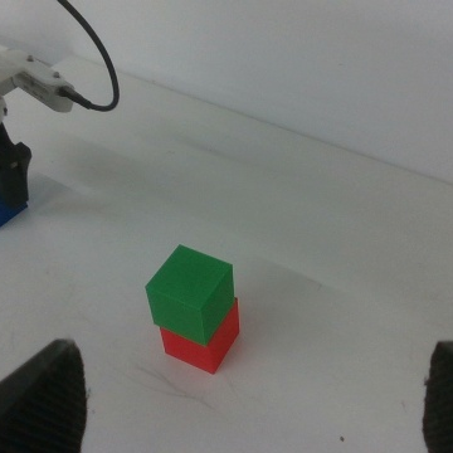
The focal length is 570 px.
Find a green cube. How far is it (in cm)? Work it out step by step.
Pixel: (191, 287)
Opposite edges: (172, 332), (206, 256)
Size in the image = √((206 − 172)² + (332 − 256)²) = 83 px
True size ≈ 7.0 cm
Distance = focal length × true size ÷ size in the image = 570 × 7.0 ÷ 83 = 48.1 cm
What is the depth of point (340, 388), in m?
0.487
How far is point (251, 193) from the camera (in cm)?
65.8
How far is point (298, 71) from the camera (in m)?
0.674
